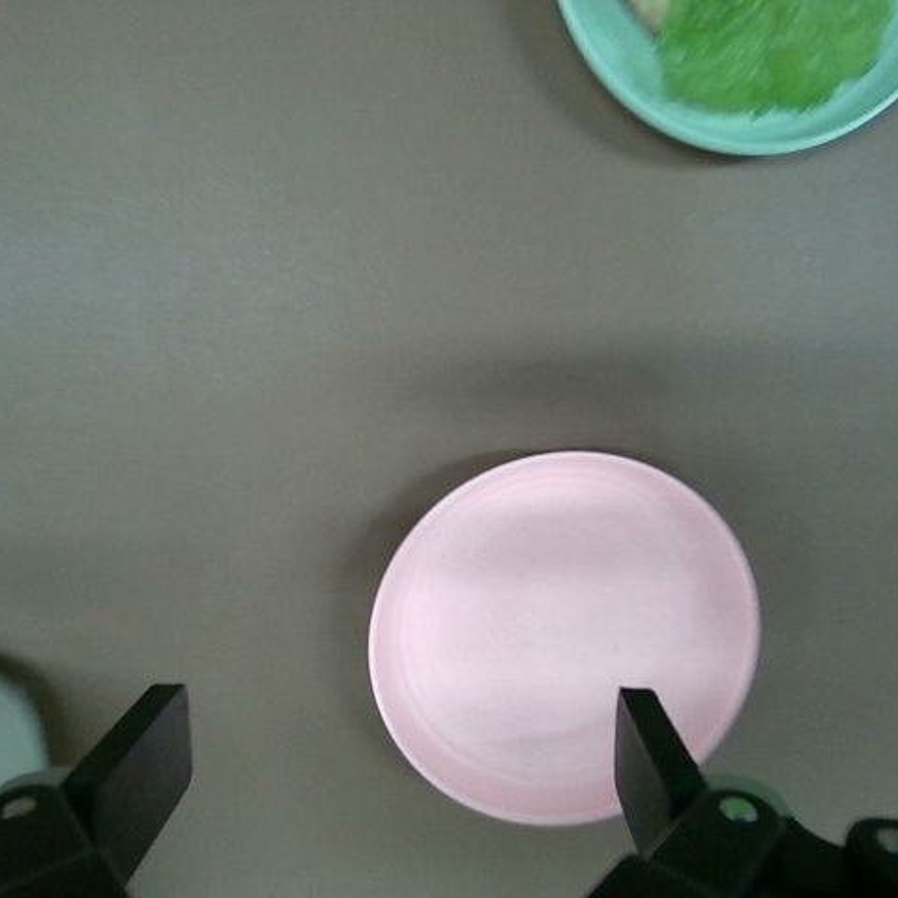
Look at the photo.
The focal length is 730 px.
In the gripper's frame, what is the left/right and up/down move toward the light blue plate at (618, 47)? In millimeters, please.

Right: 87 millimeters and up: 232 millimeters.

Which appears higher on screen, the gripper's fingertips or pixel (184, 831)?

The gripper's fingertips.

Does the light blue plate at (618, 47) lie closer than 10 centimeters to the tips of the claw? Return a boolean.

False

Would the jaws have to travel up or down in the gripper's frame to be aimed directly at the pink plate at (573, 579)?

Down.

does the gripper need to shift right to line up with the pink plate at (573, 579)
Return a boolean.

True

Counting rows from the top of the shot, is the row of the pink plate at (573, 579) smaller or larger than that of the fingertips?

Smaller.

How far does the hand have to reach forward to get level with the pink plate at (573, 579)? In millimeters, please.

216 millimeters.

